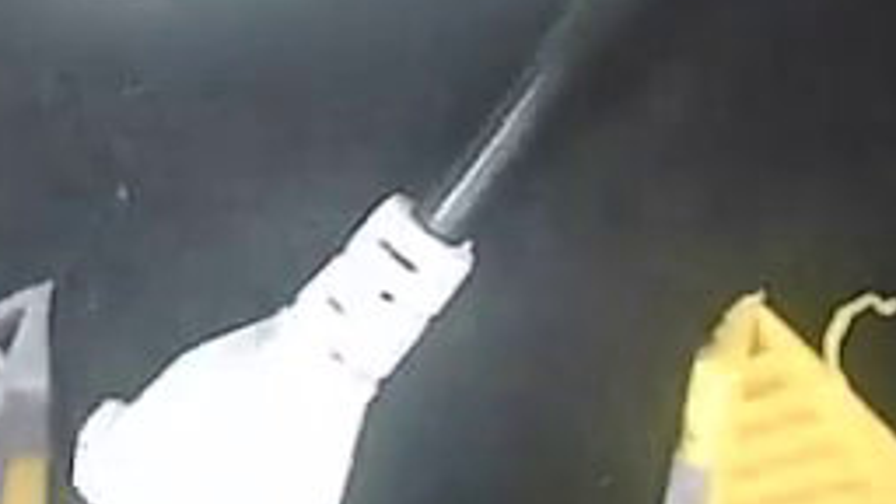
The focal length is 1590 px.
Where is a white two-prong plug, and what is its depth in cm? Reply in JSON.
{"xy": [222, 470], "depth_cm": 13.6}
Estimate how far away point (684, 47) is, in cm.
13.1
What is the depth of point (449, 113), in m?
0.132
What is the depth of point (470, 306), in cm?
13.6
